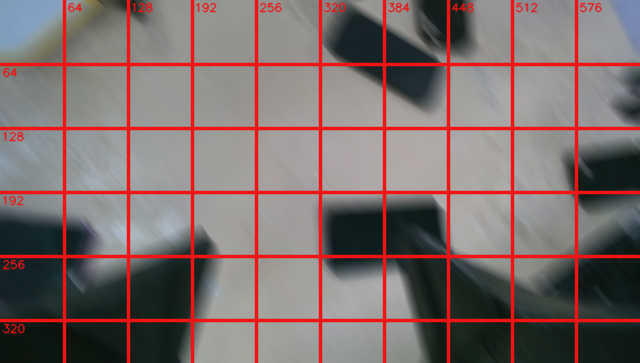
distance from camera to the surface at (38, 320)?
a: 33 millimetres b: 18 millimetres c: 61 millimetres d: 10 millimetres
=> c
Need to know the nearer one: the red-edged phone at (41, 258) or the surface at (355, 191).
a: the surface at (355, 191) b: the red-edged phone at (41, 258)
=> b
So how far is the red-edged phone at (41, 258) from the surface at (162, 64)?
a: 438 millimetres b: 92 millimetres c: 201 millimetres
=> c
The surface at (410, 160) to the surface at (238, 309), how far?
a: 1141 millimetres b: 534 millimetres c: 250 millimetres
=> c
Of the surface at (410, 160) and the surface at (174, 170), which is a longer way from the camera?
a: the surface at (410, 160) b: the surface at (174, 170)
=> a
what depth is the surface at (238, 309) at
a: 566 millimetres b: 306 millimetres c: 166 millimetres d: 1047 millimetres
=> b
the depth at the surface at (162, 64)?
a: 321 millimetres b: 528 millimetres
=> a
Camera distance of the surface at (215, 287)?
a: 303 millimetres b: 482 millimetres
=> a
